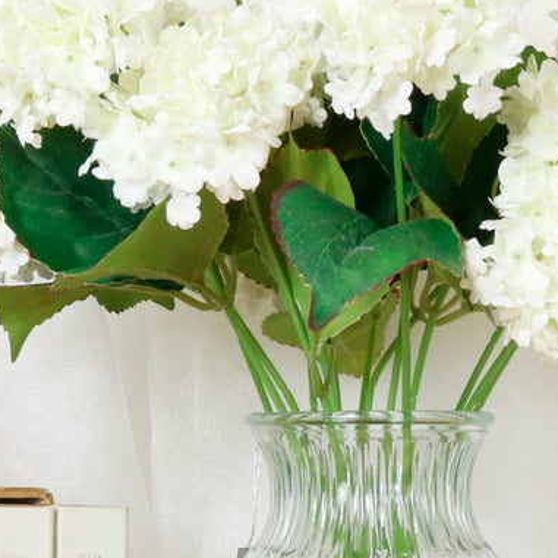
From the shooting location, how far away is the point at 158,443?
1039mm

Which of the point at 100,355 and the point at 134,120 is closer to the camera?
the point at 134,120

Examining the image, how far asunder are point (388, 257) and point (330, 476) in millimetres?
158

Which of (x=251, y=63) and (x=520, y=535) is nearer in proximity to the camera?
(x=251, y=63)

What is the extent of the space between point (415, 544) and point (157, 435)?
10.6 inches

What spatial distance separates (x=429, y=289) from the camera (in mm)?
950

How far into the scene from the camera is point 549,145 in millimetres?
767

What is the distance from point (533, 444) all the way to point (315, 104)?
341 millimetres

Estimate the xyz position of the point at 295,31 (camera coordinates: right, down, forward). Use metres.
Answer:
(0.01, -0.12, 0.78)

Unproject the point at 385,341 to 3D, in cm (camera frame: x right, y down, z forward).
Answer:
(7, 4, 98)

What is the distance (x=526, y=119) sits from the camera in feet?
2.62

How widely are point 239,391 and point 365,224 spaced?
0.30m

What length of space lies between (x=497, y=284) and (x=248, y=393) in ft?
1.09

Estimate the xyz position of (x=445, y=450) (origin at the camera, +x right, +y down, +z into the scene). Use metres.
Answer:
(0.09, 0.09, 0.84)

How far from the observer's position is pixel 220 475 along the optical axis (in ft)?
3.40

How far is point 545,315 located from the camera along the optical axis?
0.73 m

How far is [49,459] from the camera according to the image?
1038mm

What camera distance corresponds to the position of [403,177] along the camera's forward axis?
0.81m

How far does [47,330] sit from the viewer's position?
1.05 m

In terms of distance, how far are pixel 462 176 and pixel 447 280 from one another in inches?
2.3

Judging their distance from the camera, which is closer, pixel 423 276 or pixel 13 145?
pixel 13 145
